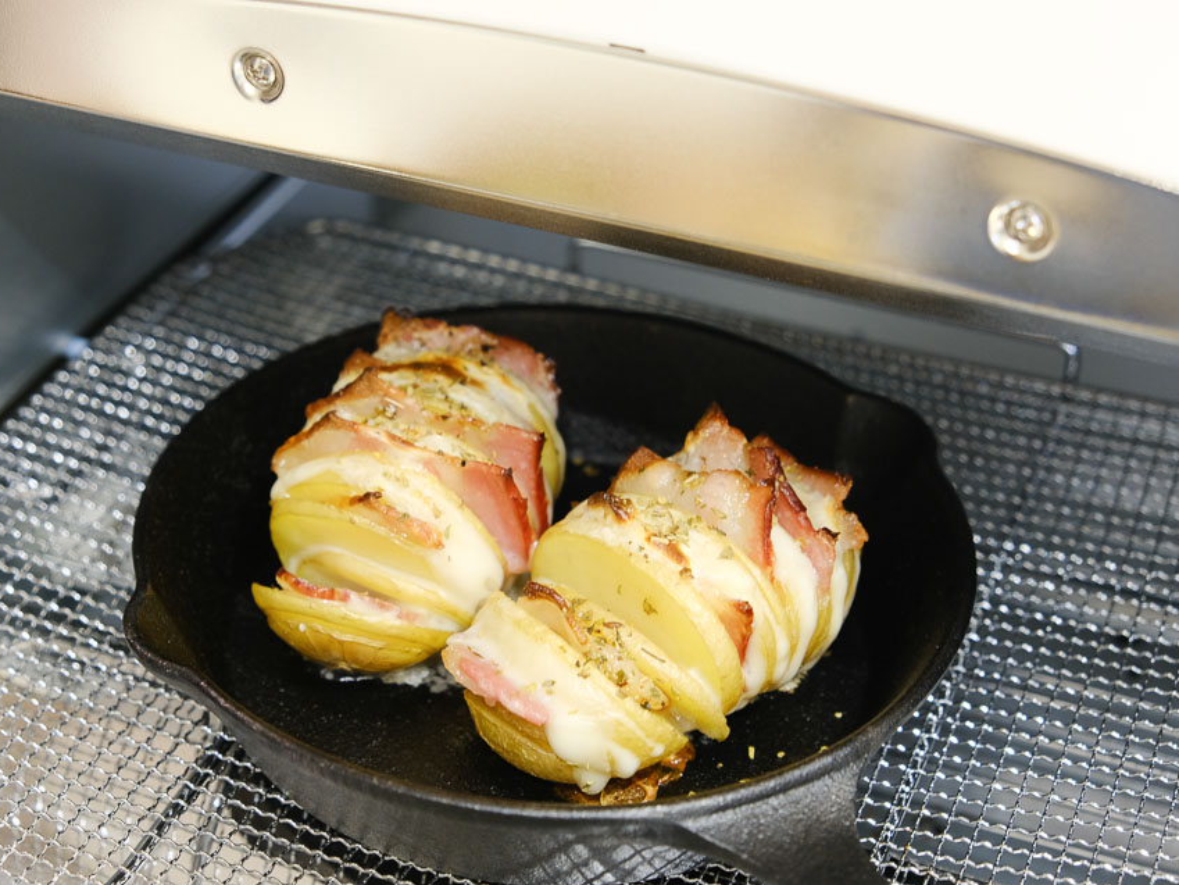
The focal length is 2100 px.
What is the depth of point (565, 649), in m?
0.453
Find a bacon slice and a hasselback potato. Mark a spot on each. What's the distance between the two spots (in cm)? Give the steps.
Bacon slice: at (450, 470), depth ≈ 48.9 cm
Hasselback potato: at (663, 609), depth ≈ 45.8 cm
Gap across the image ≈ 5.6 cm
Depth gap = 48.9 - 45.8 = 3.1 cm
Distance = √(gap across the image² + depth gap²) = √(5.6² + 3.1²) = 6.4 cm
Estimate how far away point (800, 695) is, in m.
0.494
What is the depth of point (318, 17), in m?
0.448
